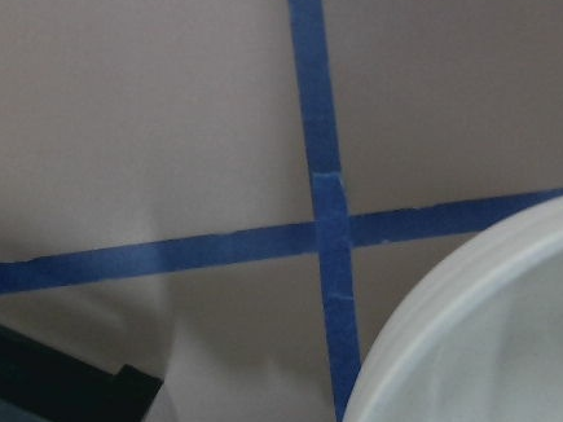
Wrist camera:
> How much distance separates the camera from the spot at pixel 233,42?
1. 62.0 cm
2. 40.9 cm
3. 17.7 cm
4. 26.9 cm
3
> Say the depth of the spot at pixel 430,62.
1. 4.8 cm
2. 17.7 cm
3. 33.9 cm
4. 9.2 cm
2
> Estimate the distance between the camera and the spot at pixel 174,157.
1. 18.1 cm
2. 8.8 cm
1
> Compute the depth of the spot at pixel 211,334 in camera coordinates.
1. 4.7 cm
2. 18.6 cm
3. 9.3 cm
2
> Can you tell how far the spot at pixel 3,118 is from the camera?
1. 18.2 cm
2. 34.1 cm
1
> distance the spot at pixel 211,334 and the spot at pixel 174,157
1. 5.6 cm
2. 3.9 cm
1
> Quick sanity check: the spot at pixel 163,377 more than 10 cm out from the camera?
1. Yes
2. No
1
> Guess how far the spot at pixel 177,333 is from the lens.
1. 10.7 cm
2. 18.7 cm
3. 6.1 cm
4. 32.6 cm
2
